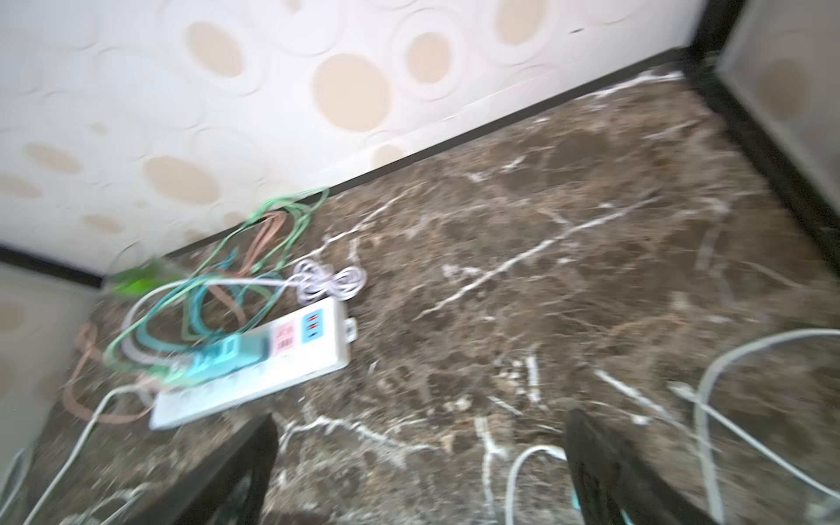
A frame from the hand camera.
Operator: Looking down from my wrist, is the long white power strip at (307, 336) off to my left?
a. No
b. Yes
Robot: b
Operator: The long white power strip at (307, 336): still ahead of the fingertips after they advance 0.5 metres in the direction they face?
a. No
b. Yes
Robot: a
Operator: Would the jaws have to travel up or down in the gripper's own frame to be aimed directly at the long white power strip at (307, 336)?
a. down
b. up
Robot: a
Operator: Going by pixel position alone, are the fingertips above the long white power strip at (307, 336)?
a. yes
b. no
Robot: b
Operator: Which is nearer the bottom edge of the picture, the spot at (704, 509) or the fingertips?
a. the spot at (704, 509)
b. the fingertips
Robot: a
